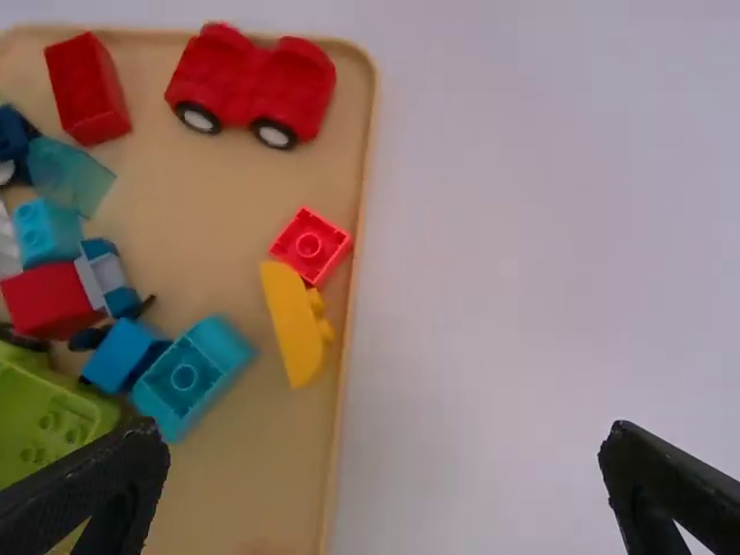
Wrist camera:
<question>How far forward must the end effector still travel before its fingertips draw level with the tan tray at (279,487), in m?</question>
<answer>0.089 meters</answer>
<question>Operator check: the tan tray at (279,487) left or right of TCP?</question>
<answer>left</answer>
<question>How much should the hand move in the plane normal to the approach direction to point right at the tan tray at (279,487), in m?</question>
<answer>0.052 meters left / 0.122 meters down</answer>
